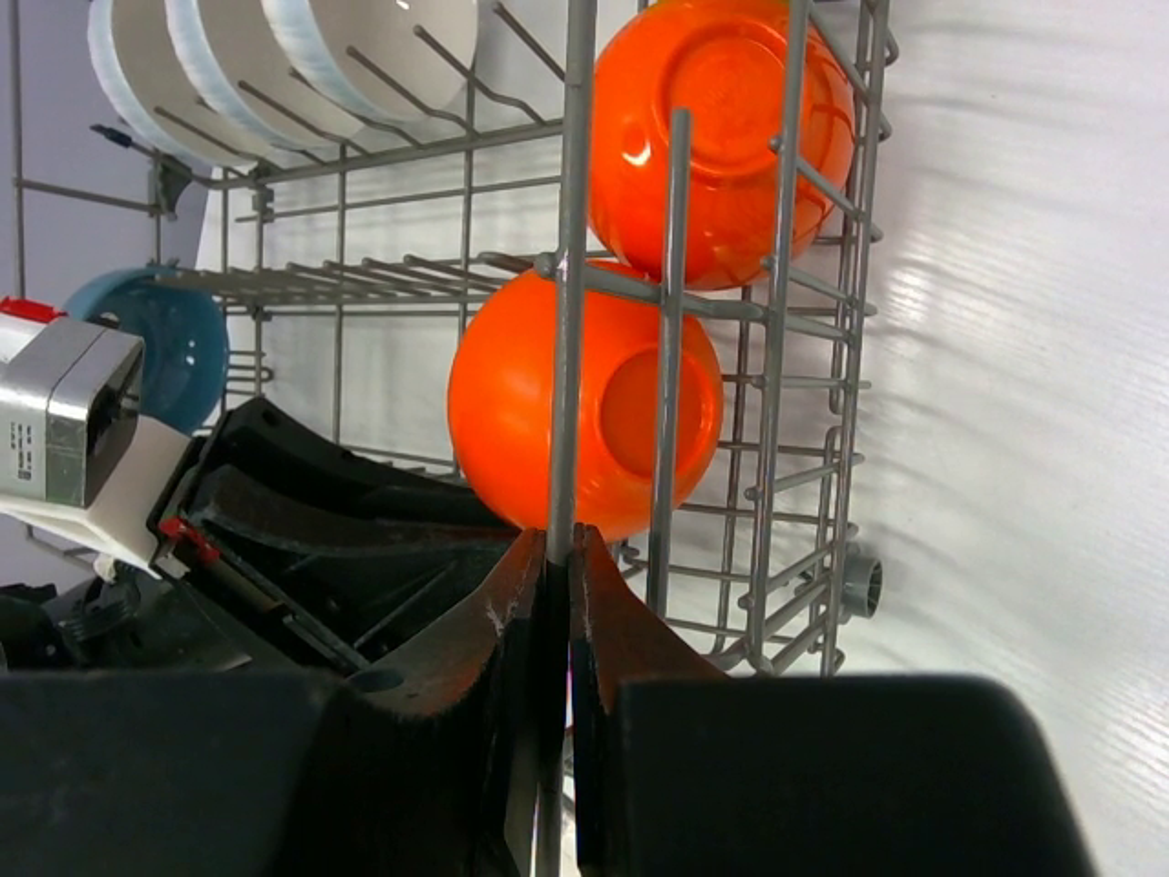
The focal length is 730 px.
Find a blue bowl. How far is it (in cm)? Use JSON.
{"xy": [179, 324], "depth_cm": 46.3}
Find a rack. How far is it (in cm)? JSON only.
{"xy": [384, 287], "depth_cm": 42.0}
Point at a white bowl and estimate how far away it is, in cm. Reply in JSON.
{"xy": [318, 31], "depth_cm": 30.3}
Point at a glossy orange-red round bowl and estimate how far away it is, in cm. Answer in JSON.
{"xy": [704, 55], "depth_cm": 22.9}
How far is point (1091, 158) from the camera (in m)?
0.27
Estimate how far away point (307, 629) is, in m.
0.25
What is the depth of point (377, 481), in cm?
27.3
